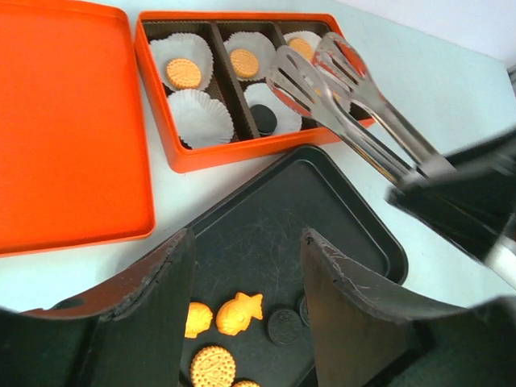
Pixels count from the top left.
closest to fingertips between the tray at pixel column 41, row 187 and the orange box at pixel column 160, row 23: tray
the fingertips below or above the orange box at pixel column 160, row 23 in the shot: below
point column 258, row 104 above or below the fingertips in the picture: above
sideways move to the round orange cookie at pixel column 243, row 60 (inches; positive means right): -0.3
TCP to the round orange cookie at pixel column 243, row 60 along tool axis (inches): 15.7
